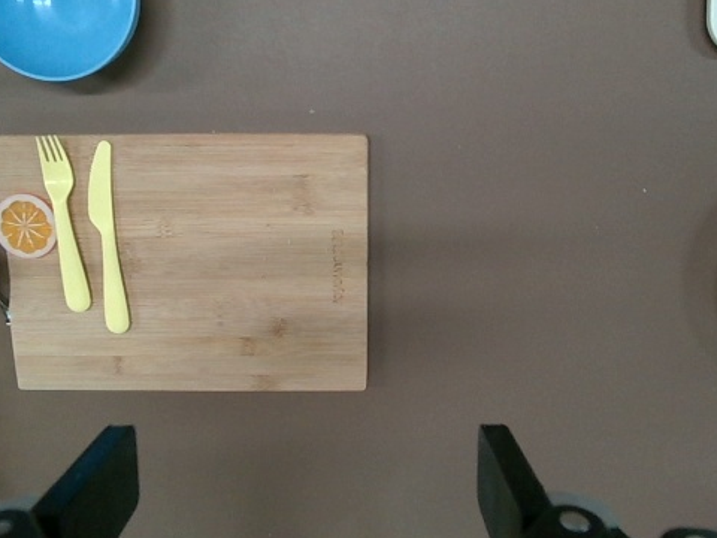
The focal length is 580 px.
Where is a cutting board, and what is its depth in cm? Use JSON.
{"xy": [242, 227], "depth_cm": 51.8}
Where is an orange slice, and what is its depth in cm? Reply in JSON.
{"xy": [23, 220], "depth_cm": 51.3}
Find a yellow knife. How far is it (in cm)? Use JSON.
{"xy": [99, 181], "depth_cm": 50.7}
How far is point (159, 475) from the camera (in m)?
0.58
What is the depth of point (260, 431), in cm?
56.7
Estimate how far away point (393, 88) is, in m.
0.51
